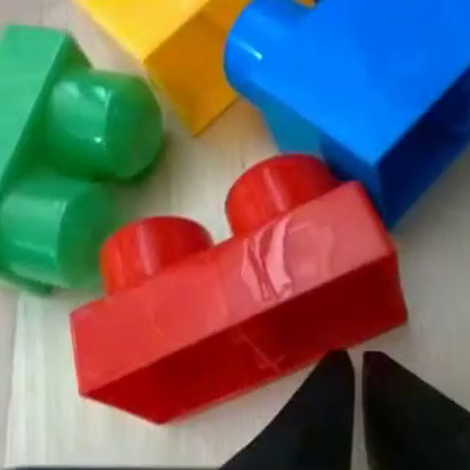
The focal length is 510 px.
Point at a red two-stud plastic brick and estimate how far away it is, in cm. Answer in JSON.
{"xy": [220, 314], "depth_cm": 9.3}
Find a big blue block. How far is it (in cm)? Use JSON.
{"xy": [379, 79], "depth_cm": 10.4}
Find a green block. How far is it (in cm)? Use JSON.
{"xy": [60, 126], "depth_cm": 12.7}
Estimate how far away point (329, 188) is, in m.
0.108
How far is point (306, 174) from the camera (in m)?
0.106
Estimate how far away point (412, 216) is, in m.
0.126
